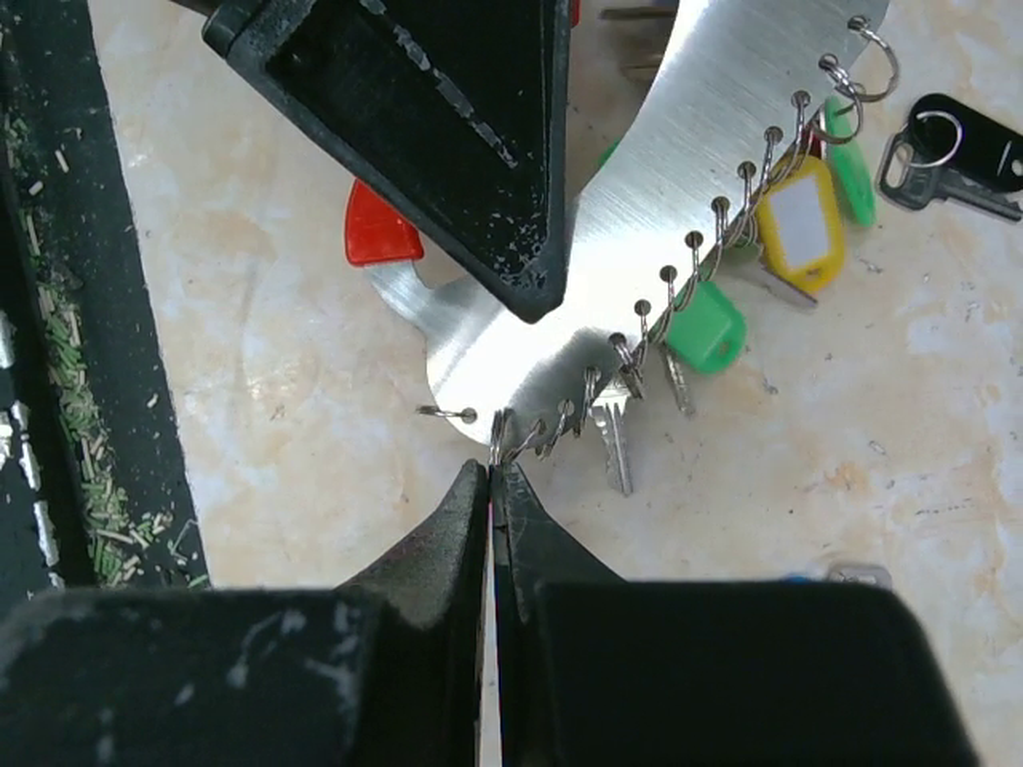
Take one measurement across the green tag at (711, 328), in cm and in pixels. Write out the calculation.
Actual span ≈ 2.0 cm
Edges: (686, 360), (731, 304)
Span in pixels = √((731 − 686)² + (360 − 304)²) = 72 px
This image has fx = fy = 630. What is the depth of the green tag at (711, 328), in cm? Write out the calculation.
Distance = focal length × actual span ÷ span in pixels = 630 × 2.0 ÷ 72 = 17.5 cm
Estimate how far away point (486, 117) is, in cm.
12.4
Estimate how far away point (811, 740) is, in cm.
3.0
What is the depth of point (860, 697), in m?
0.031
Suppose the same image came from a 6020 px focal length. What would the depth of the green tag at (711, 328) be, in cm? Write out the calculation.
Distance = focal length × actual span ÷ span in pixels = 6020 × 2.0 ÷ 72 = 167.2 cm
